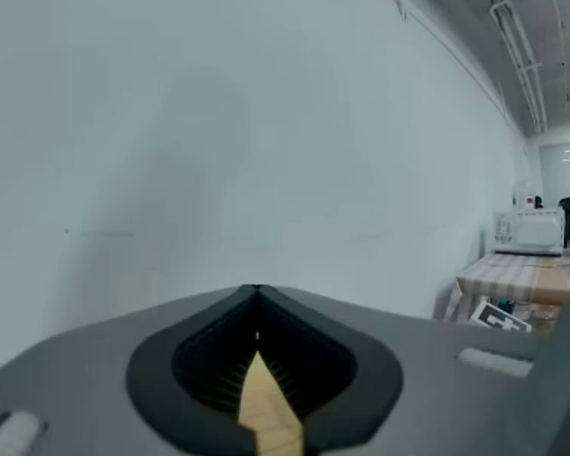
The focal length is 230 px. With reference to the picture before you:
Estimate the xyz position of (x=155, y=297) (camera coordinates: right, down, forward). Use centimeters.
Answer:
(-24.9, 14.8, 41.2)

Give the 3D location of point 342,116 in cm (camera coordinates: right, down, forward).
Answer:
(17.3, -31.3, 59.7)

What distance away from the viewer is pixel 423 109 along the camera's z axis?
83.5cm

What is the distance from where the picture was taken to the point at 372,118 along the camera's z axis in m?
0.663

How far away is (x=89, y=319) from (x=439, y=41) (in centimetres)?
200.1

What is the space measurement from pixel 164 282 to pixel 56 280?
0.213m

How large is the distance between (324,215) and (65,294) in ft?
1.976

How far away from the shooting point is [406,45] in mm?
777

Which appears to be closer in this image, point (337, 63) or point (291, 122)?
point (291, 122)

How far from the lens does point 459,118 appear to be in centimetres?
107.2

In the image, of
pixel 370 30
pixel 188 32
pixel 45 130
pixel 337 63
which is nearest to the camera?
pixel 45 130

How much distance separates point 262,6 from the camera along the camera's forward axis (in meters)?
0.431

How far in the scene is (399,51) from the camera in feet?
2.442

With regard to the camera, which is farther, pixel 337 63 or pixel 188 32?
pixel 337 63

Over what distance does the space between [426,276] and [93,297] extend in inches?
43.25

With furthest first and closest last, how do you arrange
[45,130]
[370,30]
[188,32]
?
[370,30]
[188,32]
[45,130]

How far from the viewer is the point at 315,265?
0.598 metres

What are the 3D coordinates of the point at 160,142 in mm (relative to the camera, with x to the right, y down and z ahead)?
(-243, -160, 376)

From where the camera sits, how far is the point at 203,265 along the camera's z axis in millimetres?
455

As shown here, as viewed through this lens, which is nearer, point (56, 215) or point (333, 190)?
point (56, 215)

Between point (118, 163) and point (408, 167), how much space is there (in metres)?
0.892

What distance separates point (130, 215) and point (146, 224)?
0.036m

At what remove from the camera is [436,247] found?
0.941 meters
